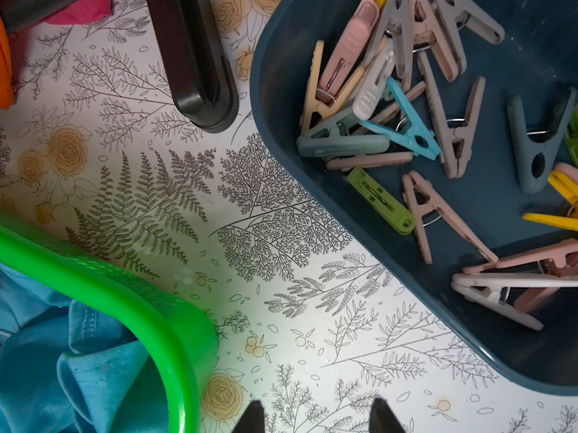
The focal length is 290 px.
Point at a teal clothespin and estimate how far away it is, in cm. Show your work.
Pixel: (328, 141)
Opposite edges: (340, 110), (344, 155)
Apparent size = sqrt((344 - 340)^2 + (155 - 110)^2) = 45 px
Real size: about 2.8 cm
Distance from the camera = focal length * real size / apparent size = 290 * 2.8 / 45 = 18.0 cm
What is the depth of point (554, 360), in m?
0.166
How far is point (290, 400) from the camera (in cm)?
24.1
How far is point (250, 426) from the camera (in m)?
0.083
